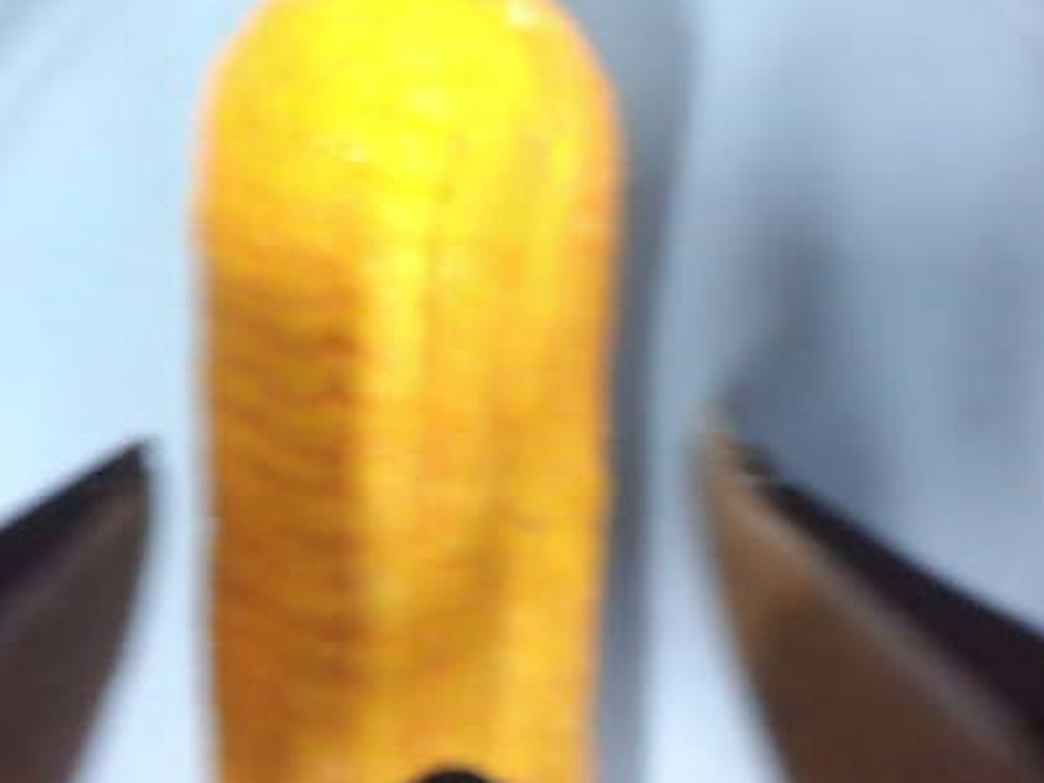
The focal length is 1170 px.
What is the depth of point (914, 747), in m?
0.09
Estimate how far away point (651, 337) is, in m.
0.14
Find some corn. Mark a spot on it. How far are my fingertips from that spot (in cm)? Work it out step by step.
Where the fingertips would meet: at (434, 468), depth ≈ 13.4 cm
Corn: at (405, 212), depth ≈ 10.8 cm
Forward = object depth - fingertip depth = 10.8 - 13.4 = -2.6 cm
Right of the fingertips ≈ -0.3 cm
Down from the fingertips ≈ -2.9 cm
Total distance = √(forward² + right² + down²) = √((-2.6)² + (-0.3)² + (-2.9)²) = 3.9 cm
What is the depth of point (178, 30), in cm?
15.3
